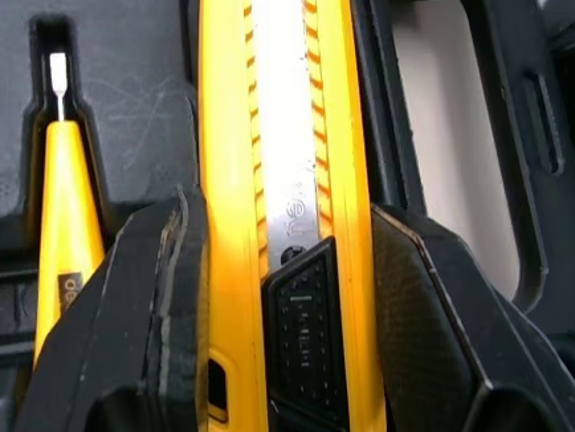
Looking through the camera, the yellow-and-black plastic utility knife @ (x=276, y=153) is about 95mm away.
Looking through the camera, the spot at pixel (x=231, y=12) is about 98mm away.
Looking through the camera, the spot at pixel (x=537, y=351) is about 63mm away.
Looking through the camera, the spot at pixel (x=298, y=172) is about 94mm away.
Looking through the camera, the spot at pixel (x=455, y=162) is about 128mm away.
